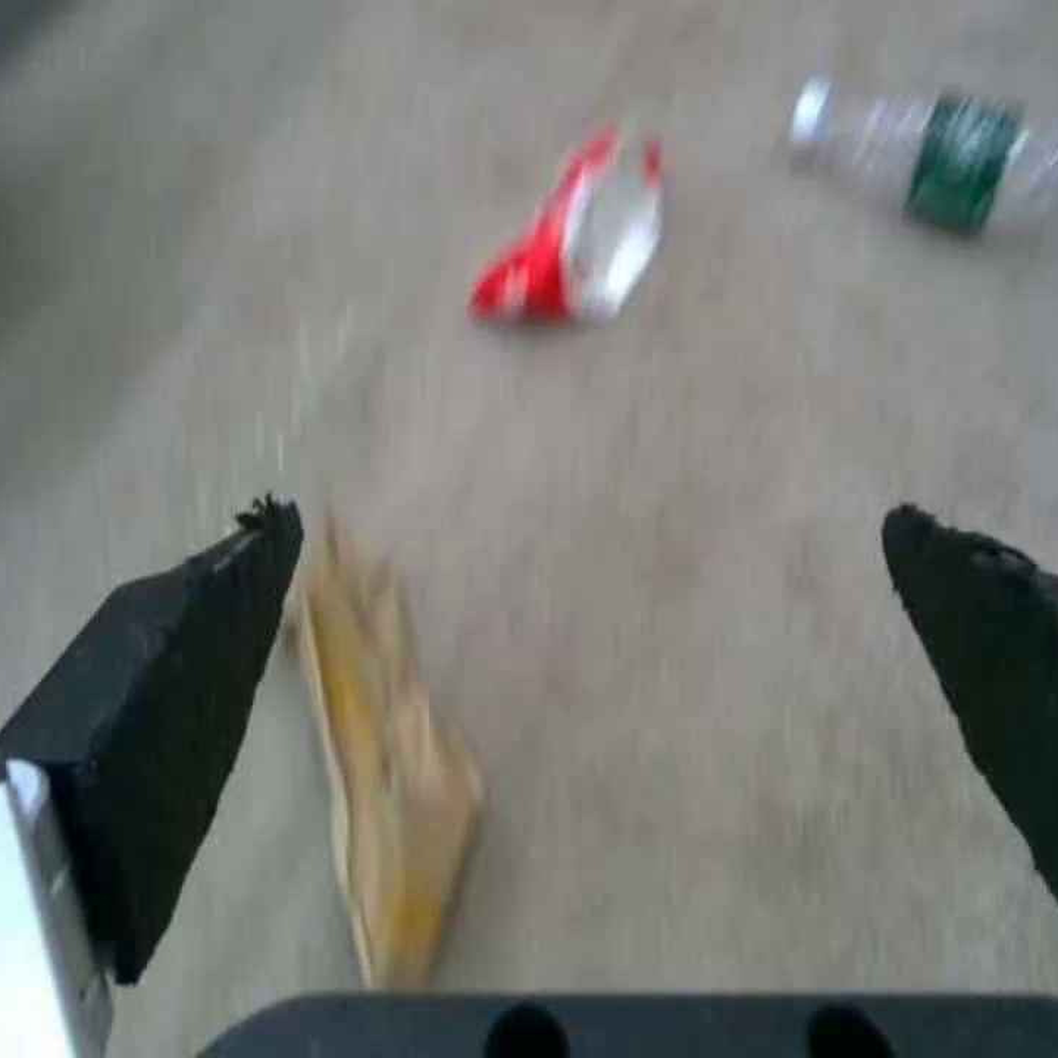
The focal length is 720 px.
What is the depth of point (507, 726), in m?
0.378
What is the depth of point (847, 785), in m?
0.356
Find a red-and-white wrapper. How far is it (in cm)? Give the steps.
Position in the image: (581, 259)
Opposite edges: (542, 210), (636, 280)
Size in pixels = sqrt((636 - 542)^2 + (280 - 210)^2) = 117 px
Real size: about 7.6 cm
Distance from the camera = focal length * real size / size in pixels = 720 * 7.6 / 117 = 46.8 cm
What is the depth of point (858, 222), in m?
0.504
